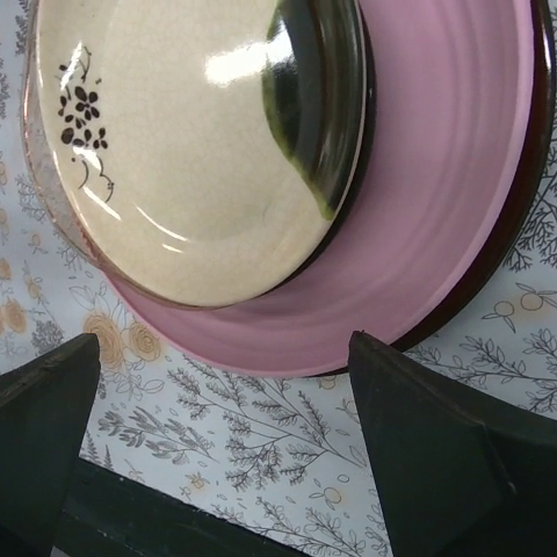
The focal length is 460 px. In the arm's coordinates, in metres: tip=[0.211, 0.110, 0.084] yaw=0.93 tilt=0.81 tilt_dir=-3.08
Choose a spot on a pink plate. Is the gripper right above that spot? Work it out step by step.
Pink plate: pixel (455, 60)
Going straight down, the gripper lands at: (302, 297)
Error right in the picture ≈ 0.049 m
Error up in the picture ≈ 0.089 m
Picture right, in the arm's axes = (cos(yaw), sin(yaw)) = (cos(0.93), sin(0.93)) = (0.598, 0.802)
Picture up, in the arm's axes = (-sin(yaw), cos(yaw)) = (-0.802, 0.598)
Move = error right * picture right + error up * picture up = 0.049 * (0.598, 0.802) + 0.089 * (-0.802, 0.598) = (-0.042, 0.093) m
New position = tip + move = (0.211, 0.110) + (-0.042, 0.093) = (0.169, 0.203) m
Length of the move = sqrt((-0.042)^2 + 0.093^2) = 0.102 m
Lined up (within 0.02 m)? 0.102 >= 0.02, so no
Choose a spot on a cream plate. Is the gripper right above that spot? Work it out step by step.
Cream plate: pixel (202, 121)
Going straight down, the gripper lands at: (302, 297)
Error right in the picture ≈ -0.030 m
Error up in the picture ≈ 0.071 m
Picture right, in the arm's axes = (cos(yaw), sin(yaw)) = (cos(0.93), sin(0.93)) = (0.598, 0.802)
Picture up, in the arm's axes = (-sin(yaw), cos(yaw)) = (-0.802, 0.598)
Move = error right * picture right + error up * picture up = -0.030 * (0.598, 0.802) + 0.071 * (-0.802, 0.598) = (-0.075, 0.018) m
New position = tip + move = (0.211, 0.110) + (-0.075, 0.018) = (0.136, 0.128) m
Length of the move = sqrt((-0.075)^2 + 0.018^2) = 0.077 m
Lined up (within 0.02 m)? 0.077 >= 0.02, so no
